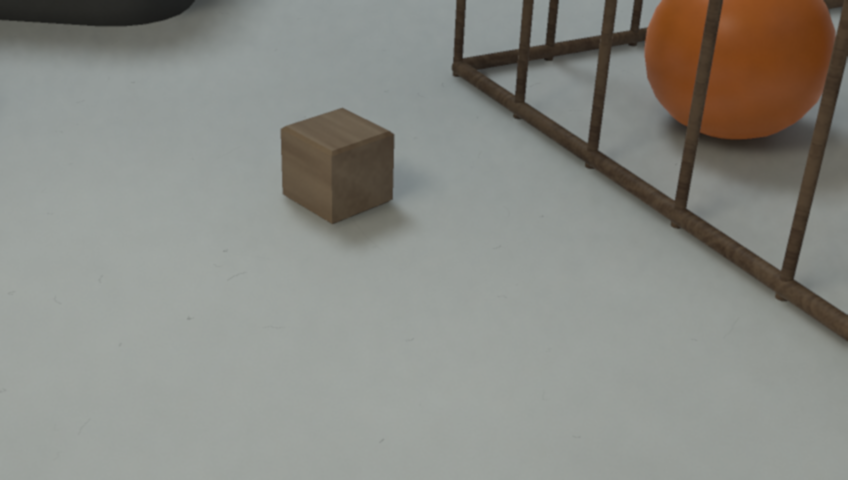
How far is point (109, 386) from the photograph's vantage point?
0.28 metres

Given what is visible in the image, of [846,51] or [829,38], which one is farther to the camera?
[829,38]

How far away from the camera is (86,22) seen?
0.51 meters

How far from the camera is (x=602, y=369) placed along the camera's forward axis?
0.969 ft

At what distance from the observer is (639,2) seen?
501 millimetres

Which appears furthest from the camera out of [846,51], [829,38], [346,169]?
[829,38]

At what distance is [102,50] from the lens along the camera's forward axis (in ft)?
1.58

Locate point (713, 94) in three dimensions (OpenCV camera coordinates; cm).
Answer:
(10.3, -5.2, 39.5)

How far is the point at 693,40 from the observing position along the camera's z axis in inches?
15.47

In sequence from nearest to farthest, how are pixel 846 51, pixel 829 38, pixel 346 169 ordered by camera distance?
pixel 846 51 → pixel 346 169 → pixel 829 38

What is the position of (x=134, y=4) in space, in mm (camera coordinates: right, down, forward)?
(-132, -108, 507)

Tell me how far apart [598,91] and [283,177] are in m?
0.11

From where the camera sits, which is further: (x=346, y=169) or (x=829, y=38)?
(x=829, y=38)

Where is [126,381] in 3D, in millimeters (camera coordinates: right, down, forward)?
(-76, 36, 283)

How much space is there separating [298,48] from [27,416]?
26.1cm

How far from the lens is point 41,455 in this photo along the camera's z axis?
0.26 m

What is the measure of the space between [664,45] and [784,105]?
0.05m

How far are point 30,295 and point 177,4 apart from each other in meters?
0.24

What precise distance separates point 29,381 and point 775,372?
19.5 cm

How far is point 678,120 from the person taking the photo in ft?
1.38

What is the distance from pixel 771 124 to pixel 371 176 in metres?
0.15

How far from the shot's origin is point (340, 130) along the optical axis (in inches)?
14.08
